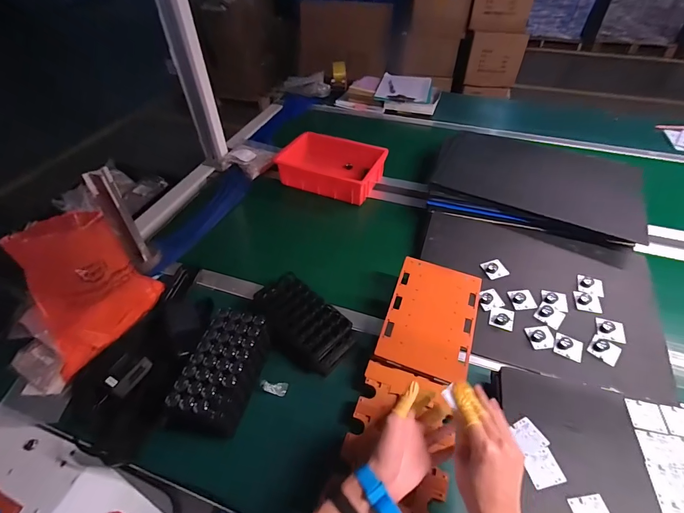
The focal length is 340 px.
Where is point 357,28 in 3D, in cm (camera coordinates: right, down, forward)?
(10.4, -156.5, 235.2)

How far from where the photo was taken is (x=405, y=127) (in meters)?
1.336

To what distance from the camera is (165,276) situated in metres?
0.781

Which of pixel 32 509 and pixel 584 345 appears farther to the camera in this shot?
pixel 584 345

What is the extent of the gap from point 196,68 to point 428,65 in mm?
1913

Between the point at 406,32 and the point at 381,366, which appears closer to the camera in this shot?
the point at 381,366

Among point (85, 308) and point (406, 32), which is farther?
point (406, 32)

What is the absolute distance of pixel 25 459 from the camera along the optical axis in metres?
0.548

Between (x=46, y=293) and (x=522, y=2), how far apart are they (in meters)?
2.442

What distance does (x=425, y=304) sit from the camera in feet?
2.172

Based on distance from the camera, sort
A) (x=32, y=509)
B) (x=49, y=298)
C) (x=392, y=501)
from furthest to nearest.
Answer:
(x=49, y=298), (x=32, y=509), (x=392, y=501)

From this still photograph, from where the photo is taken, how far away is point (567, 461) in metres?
0.488

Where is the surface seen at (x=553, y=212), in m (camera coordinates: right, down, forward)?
(0.550, -0.114, 0.891)

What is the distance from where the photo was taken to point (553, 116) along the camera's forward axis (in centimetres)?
207.5

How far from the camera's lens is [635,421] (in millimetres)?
527

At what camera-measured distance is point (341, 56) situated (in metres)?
2.479

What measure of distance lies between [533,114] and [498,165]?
5.215 feet

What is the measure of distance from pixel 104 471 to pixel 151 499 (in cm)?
9.0

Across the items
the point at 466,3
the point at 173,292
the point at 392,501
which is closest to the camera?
the point at 392,501

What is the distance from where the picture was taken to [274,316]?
658mm

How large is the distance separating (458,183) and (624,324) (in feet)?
1.735

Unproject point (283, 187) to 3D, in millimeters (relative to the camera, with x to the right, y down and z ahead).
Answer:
(-173, -206, 1017)

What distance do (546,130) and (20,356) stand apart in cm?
257.8
